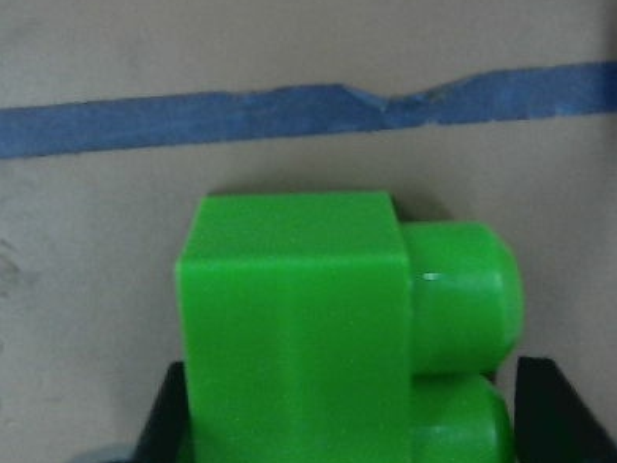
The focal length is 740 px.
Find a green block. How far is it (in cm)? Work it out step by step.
Location: (321, 304)
Opposite edges: (185, 350), (508, 350)
Span in pixels = 508 - 185 = 323 px
Physical span ≈ 5.6 cm
Distance from the camera = focal length * physical span / span in pixels = 740 * 5.6 / 323 = 12.8 cm
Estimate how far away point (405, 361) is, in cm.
12.1
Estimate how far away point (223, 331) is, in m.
0.12
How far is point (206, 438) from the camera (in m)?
0.12
